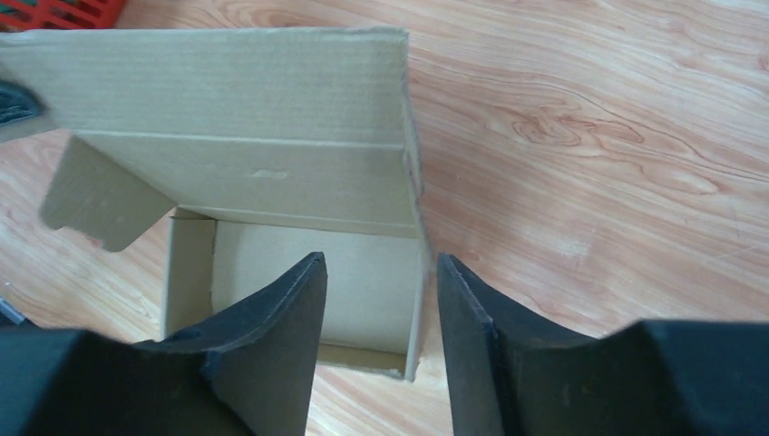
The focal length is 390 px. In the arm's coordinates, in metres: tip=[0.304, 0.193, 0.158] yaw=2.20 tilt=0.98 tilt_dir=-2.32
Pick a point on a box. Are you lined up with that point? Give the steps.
Box: pixel (241, 126)
Going straight down, the gripper lands at: (425, 255)
Gap right in the image ~ -0.057 m
Gap up in the image ~ 0.059 m
Image right, in the arm's axes = (cos(yaw), sin(yaw)) = (cos(2.20), sin(2.20)) = (-0.589, 0.808)
Image up, in the arm's axes = (-sin(yaw), cos(yaw)) = (-0.808, -0.589)
Move = gap right * image right + gap up * image up = -0.057 * (-0.589, 0.808) + 0.059 * (-0.808, -0.589) = (-0.014, -0.081) m
Goal = tip + move = (0.304, 0.193) + (-0.014, -0.081) = (0.290, 0.112) m
Length of the move = sqrt((-0.014)**2 + (-0.081)**2) = 0.082 m
Lined up (within 0.02 m)? 0.082 >= 0.02, so no
